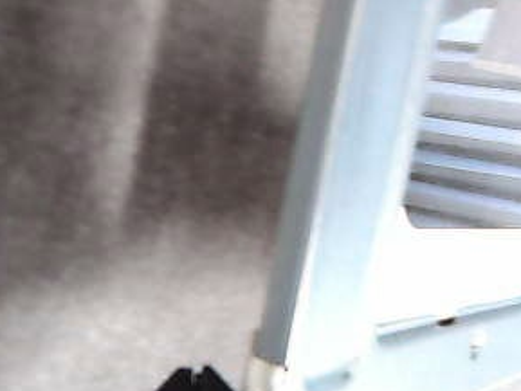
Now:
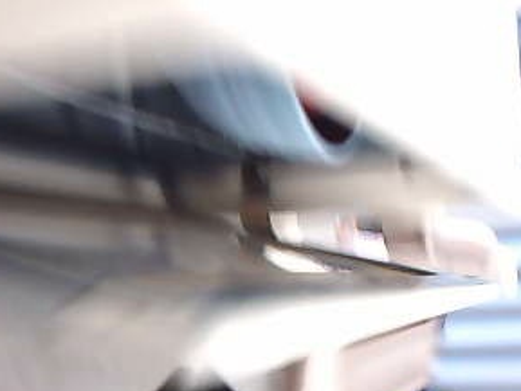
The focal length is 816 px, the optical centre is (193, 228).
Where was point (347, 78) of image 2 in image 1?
out of view
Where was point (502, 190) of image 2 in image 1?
out of view
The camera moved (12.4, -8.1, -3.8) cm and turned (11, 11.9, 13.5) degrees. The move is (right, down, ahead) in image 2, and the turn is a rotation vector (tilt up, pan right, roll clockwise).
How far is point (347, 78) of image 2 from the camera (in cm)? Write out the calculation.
Match in image 1: out of view, so can't triangulate
Depth by eye ~ 14.9 cm
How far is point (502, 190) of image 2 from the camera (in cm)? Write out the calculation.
Match in image 1: out of view, so can't triangulate
Depth by eye ~ 26.5 cm
